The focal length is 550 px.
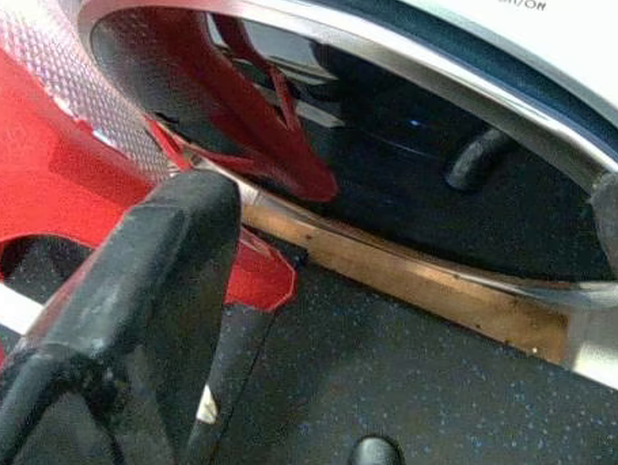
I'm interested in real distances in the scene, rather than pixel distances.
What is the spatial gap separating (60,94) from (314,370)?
431mm

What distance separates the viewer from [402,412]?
2.160 feet

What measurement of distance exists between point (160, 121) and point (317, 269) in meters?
0.299

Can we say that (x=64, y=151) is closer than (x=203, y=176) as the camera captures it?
No

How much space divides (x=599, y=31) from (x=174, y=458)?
0.181 meters

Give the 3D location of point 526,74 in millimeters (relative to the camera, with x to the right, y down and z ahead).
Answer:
(87, -64, 209)

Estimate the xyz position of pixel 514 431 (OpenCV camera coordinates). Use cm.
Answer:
(23.8, 23.0, 62.6)

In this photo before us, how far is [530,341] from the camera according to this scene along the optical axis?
68.7 centimetres

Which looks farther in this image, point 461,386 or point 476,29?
point 461,386

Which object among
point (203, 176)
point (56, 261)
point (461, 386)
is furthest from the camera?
point (56, 261)

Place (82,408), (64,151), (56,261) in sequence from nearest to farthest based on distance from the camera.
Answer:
(82,408)
(64,151)
(56,261)

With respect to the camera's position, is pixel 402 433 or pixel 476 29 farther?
pixel 402 433

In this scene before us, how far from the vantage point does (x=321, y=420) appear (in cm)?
67.8

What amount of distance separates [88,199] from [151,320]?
1.220 feet

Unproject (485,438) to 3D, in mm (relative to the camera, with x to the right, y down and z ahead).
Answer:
(206, 239, 630)

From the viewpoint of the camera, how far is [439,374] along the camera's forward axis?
2.169 feet

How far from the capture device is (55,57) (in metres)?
0.434

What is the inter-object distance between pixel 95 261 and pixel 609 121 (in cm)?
21.8

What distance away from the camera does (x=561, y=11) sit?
0.173 meters

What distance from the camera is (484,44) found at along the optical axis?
0.209 m

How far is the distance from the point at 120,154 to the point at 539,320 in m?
0.545

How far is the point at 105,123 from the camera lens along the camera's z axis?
19.36 inches

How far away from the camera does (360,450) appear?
64.2 centimetres
